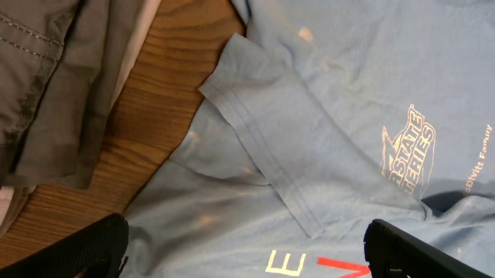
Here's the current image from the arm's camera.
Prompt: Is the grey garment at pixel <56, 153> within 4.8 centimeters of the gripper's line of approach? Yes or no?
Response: No.

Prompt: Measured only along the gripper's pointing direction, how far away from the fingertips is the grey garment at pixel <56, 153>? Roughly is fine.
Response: 0.04 meters.

